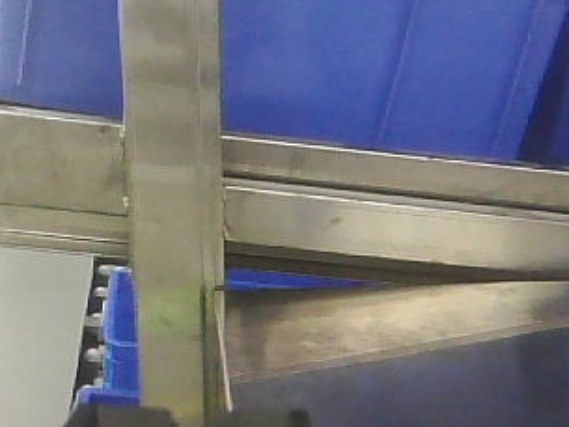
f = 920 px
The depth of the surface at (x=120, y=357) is 115.8 centimeters.
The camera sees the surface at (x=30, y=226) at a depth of 65.5 centimeters.
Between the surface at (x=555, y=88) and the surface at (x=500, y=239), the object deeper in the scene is the surface at (x=555, y=88).
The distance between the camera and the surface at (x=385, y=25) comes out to 72.7 centimeters.
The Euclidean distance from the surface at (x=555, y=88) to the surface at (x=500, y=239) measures 19.3 centimeters.
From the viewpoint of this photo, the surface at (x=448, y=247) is 66.1 centimeters away.
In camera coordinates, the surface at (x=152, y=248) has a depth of 61.2 centimeters.
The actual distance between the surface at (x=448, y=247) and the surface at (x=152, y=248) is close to 20.7 centimeters.
